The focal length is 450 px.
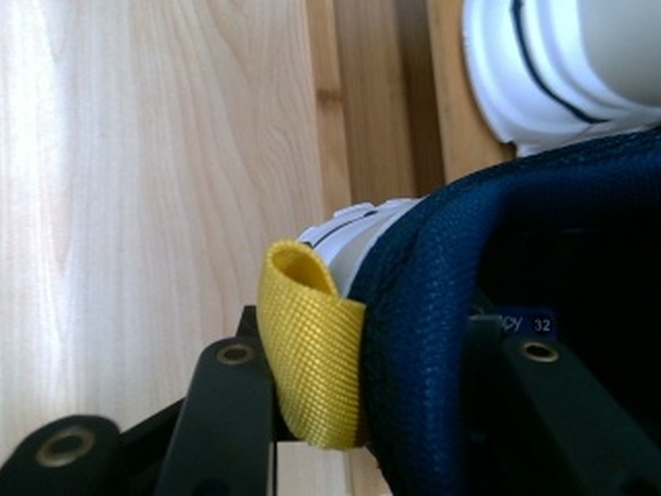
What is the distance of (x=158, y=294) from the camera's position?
321mm

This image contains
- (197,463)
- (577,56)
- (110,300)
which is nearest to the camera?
(197,463)

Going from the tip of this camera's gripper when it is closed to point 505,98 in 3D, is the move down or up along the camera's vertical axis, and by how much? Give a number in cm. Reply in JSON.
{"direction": "up", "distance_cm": 6.1}

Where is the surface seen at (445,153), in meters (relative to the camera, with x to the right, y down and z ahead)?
(0.047, -0.038, 0.184)

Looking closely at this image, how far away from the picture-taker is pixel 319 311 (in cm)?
7.1

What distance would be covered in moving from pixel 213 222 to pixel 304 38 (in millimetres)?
166

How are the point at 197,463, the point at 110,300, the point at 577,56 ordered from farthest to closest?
the point at 110,300
the point at 577,56
the point at 197,463

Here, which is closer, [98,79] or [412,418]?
[412,418]

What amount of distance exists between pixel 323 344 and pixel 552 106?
13.5 centimetres

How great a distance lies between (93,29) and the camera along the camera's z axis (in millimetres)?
318

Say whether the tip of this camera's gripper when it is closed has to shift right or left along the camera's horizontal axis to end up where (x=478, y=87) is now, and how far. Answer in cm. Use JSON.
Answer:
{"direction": "right", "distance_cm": 4.9}

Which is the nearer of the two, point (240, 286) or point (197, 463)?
point (197, 463)

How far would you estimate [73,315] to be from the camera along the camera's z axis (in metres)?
0.306

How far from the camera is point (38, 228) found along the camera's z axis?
30.3cm

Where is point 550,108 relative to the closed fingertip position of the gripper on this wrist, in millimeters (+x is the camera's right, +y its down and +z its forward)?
(71, -56, 47)

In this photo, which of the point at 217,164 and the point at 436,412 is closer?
the point at 436,412

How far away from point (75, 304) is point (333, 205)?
20.0 centimetres

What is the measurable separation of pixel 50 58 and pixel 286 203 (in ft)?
0.637

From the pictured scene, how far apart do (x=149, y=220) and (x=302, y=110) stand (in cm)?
14.5

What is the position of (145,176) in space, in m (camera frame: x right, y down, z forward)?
(-0.134, -0.052, 0.323)

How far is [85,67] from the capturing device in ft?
1.037

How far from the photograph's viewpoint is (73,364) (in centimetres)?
30.5

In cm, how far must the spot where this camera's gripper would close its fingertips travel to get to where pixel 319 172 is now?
25.5

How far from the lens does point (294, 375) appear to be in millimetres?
71

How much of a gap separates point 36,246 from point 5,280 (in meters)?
0.029

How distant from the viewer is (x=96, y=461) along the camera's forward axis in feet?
0.179

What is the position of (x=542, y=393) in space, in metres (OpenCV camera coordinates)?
(0.029, 0.020, 0.063)
